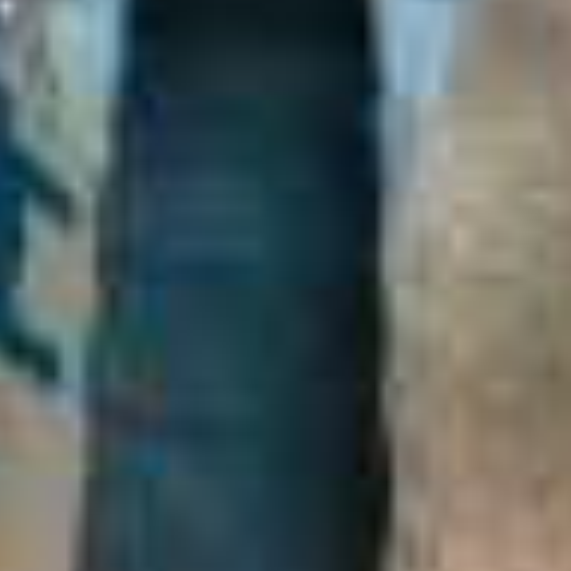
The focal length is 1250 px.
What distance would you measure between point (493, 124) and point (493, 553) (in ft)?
0.345

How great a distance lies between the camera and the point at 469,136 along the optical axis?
30.8cm

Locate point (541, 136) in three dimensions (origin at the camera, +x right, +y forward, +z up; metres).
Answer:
(0.062, 0.301, 0.036)

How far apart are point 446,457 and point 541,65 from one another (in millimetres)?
103

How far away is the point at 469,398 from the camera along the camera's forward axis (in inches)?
10.97

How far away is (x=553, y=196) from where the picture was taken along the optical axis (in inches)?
11.53

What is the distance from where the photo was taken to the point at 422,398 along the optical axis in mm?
283

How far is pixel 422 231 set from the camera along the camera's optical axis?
301mm

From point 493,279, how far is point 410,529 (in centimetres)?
6.0

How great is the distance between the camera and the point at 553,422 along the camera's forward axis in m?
0.270

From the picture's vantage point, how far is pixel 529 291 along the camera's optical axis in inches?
11.21

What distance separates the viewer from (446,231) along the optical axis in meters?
0.299

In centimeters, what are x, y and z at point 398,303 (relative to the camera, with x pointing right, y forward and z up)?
(2.7, 29.5, -0.4)

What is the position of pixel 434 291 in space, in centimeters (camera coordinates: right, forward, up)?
(3.5, 29.3, -0.1)

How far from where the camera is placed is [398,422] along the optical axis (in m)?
0.283
